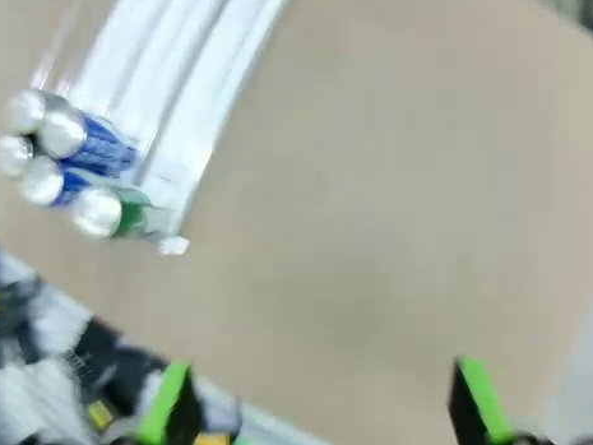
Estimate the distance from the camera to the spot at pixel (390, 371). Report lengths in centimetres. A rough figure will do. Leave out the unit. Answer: 50
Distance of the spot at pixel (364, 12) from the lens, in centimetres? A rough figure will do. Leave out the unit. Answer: 51
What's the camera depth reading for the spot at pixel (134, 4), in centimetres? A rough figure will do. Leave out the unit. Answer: 54
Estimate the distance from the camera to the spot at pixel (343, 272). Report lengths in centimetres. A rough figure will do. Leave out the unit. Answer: 51
